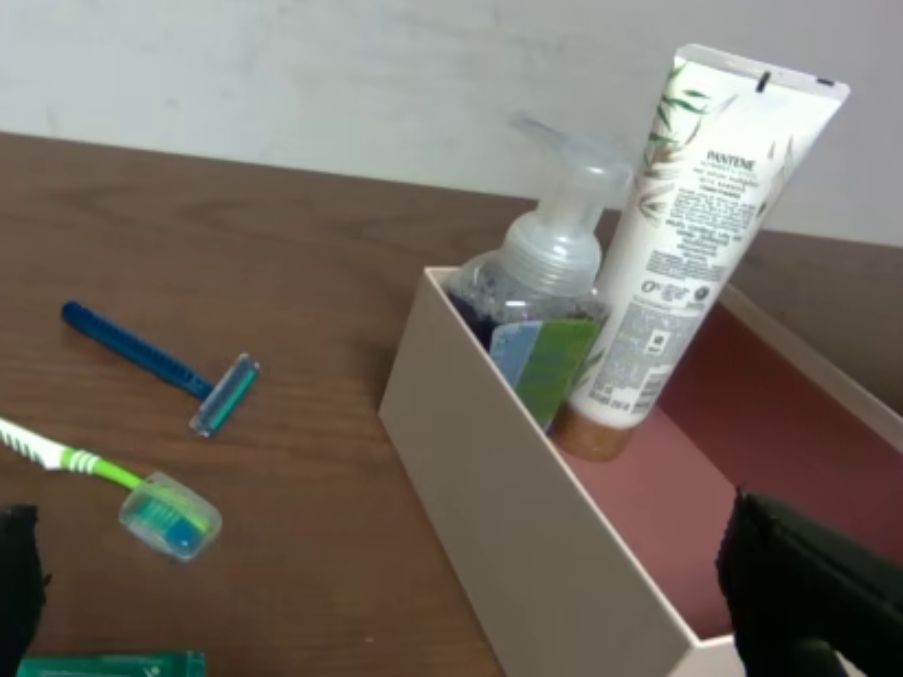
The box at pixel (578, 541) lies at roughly 226 millimeters from the camera.
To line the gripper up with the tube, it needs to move 158 millimeters right.
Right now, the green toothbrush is 216 millimeters from the gripper tips.
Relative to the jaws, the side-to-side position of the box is 67 millimeters right.
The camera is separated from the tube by 297 millimeters.
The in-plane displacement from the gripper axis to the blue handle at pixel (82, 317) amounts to 153 millimeters left and 111 millimeters down.
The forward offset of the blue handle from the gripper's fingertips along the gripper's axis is 262 millimeters.
